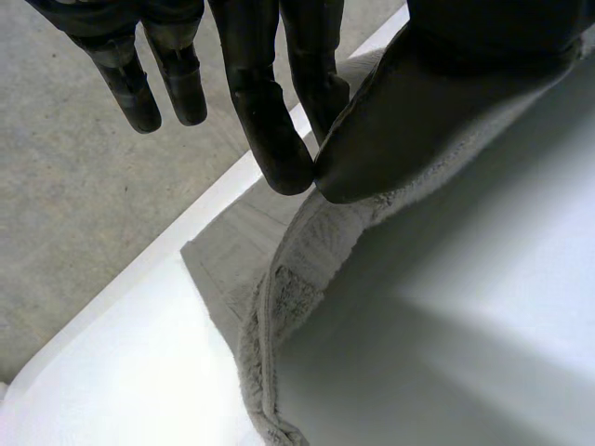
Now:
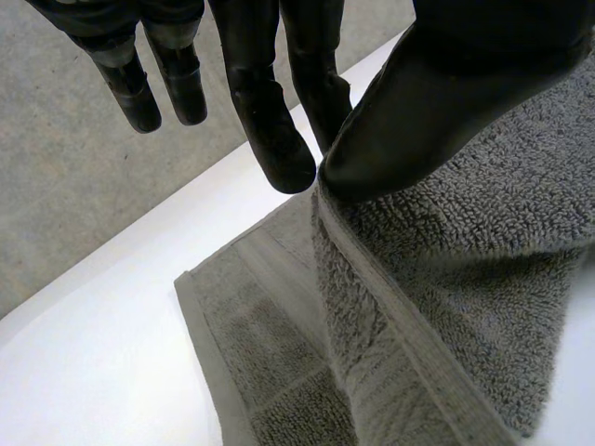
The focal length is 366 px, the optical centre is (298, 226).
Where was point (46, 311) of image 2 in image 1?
[66, 349]
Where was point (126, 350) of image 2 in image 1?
[144, 370]
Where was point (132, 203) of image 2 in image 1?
[138, 233]
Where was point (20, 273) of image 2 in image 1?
[38, 317]
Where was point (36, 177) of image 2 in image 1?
[42, 221]
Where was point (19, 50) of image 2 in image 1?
[13, 101]
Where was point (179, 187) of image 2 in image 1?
[182, 211]
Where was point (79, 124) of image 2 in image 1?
[77, 163]
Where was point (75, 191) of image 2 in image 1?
[81, 229]
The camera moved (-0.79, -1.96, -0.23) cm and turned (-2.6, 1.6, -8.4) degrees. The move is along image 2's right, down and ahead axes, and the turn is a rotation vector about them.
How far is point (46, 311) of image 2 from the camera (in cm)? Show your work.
In image 1: (66, 349)
Lens distortion: small
With the camera's turn undone = (66, 349) rotated by (2.6, -1.6, 8.4) degrees = (40, 297)
Disparity in y = 297 − 311 = -14 px
Pixels from centre = 297 − 226 = 71 px
Depth = (focal length × move down − pixels from centre × move ahead) / disparity = (366 × (-1.96) − 71 × (-0.23)) / (-14) = (-717.36 − (-16.33)) / (-14) = -701.03 / (-14) = 50.1 cm
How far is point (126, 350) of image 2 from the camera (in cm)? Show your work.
In image 1: (144, 370)
Lens distortion: small
With the camera's turn undone = (144, 370) rotated by (2.6, -1.6, 8.4) degrees = (116, 328)
Disparity in y = 328 − 350 = -22 px
Pixels from centre = 328 − 226 = 102 px
Depth = (focal length × move down − pixels from centre × move ahead) / disparity = (366 × (-1.96) − 102 × (-0.23)) / (-22) = (-717.36 − (-23.46)) / (-22) = -693.9 / (-22) = 31.5 cm
